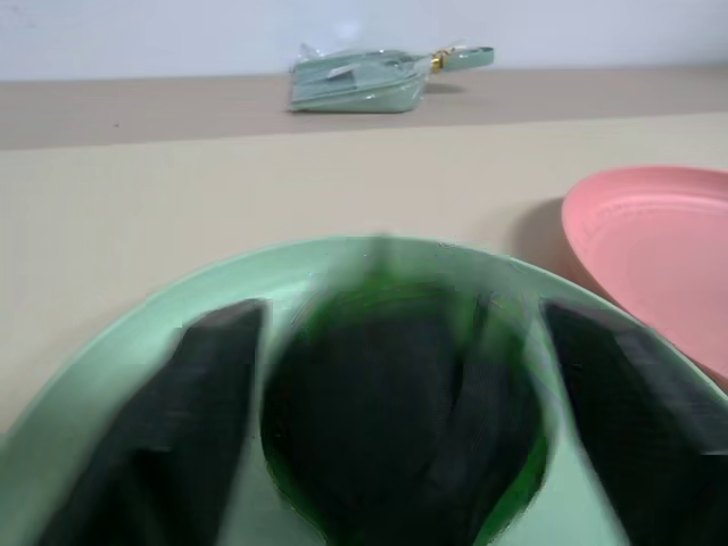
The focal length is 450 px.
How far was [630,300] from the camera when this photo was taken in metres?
0.19

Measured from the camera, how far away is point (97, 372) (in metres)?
0.13

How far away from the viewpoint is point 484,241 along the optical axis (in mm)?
226

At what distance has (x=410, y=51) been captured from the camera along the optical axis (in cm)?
49.5

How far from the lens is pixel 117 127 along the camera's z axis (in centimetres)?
33.6

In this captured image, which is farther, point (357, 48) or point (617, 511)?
point (357, 48)

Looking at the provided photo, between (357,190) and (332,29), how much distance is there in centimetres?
28.2

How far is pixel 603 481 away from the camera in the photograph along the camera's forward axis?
2.93 inches

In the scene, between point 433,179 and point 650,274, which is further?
point 433,179

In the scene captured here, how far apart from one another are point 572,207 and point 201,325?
21.1 cm

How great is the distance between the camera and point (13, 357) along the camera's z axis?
0.15 metres

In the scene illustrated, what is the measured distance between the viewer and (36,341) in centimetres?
15.4

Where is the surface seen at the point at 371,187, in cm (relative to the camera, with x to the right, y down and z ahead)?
(0.4, -5.3, 27.1)

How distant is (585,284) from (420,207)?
0.329ft

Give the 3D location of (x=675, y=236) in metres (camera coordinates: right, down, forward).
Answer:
(0.166, -0.021, 0.238)

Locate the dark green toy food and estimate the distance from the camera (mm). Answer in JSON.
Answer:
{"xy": [402, 404], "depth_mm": 78}

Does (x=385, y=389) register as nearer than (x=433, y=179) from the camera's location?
Yes

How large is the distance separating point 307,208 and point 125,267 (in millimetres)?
96
